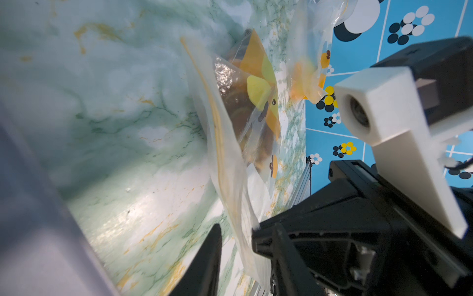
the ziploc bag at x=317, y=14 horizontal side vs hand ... right
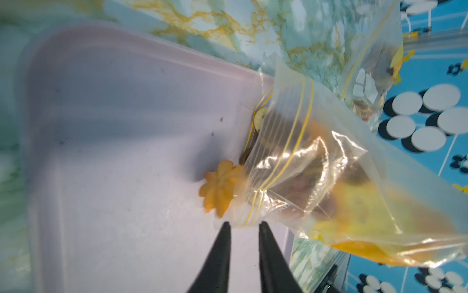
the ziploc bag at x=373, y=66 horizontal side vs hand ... right
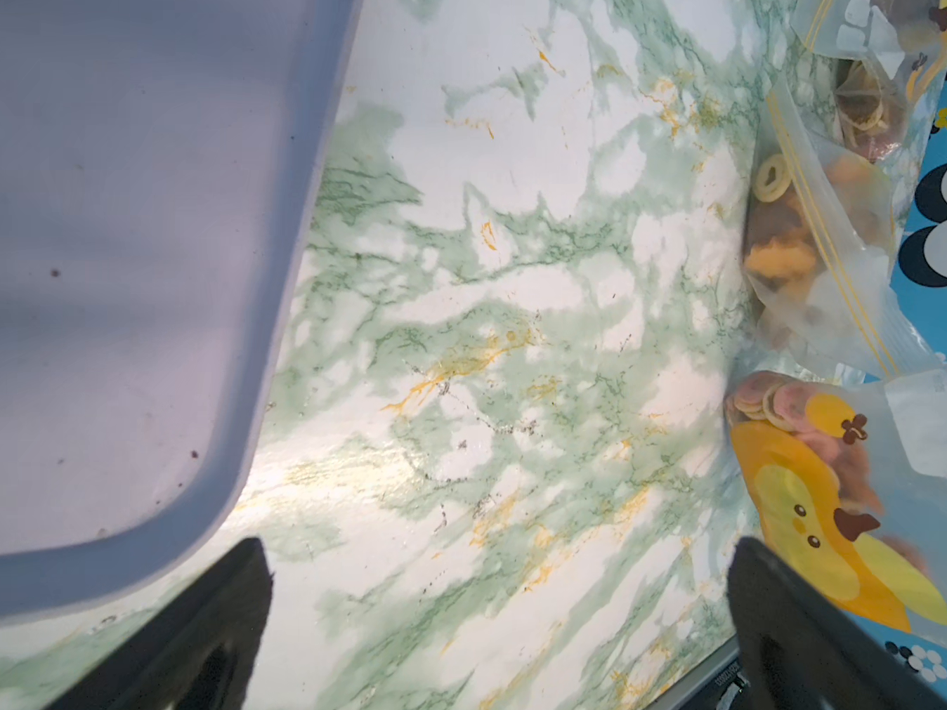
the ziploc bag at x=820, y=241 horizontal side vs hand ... right
